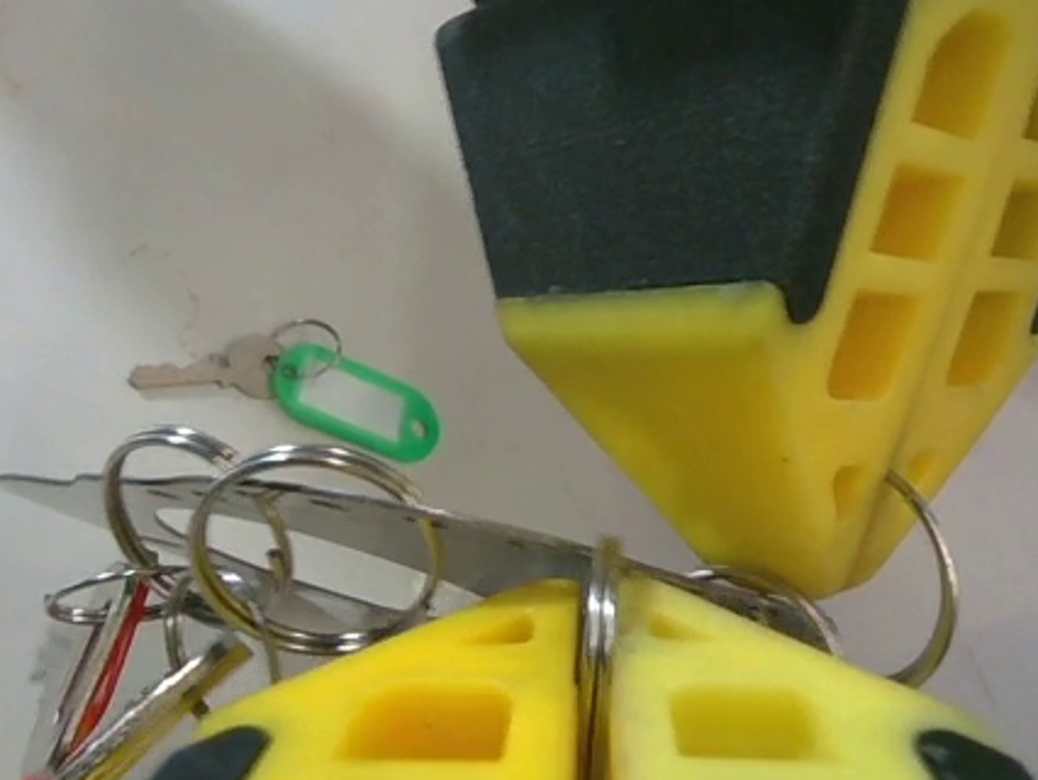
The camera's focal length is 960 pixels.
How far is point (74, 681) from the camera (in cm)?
17.6
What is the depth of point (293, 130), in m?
0.29
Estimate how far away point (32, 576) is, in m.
0.18
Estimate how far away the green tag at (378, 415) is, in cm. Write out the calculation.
Actual size ≈ 4.8 cm
Edge pixels: (275, 366), (436, 443)
Size in the image = √((436 − 275)² + (443 − 366)²) = 178 px
Distance from the camera = focal length × actual size / size in the image = 960 × 4.8 / 178 = 25.9 cm
